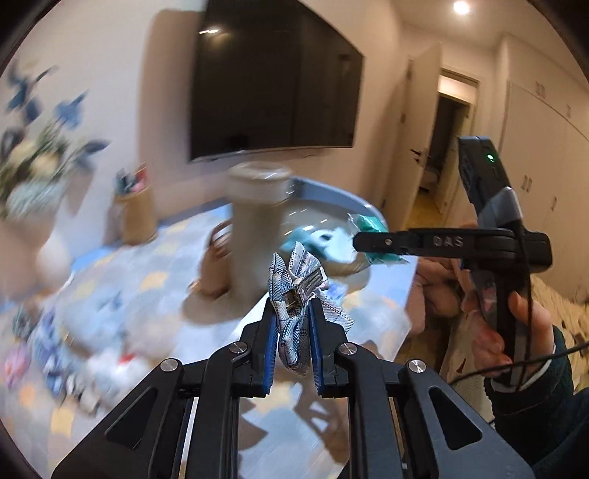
[request] Pixel (451, 276) and pixel (333, 429): which one is nearer to the camera?
[reply] pixel (333, 429)
[request] In terms of depth, which comes first from the camera: pixel (369, 294) or pixel (251, 183)?
[reply] pixel (251, 183)
[request] Now determine: pixel (287, 387) or pixel (405, 155), which is farther from the camera?
[reply] pixel (405, 155)
[request] How far off is pixel (122, 287) from whoever took this picture, in mm? No need to be exact. Just the number.
[reply] 298
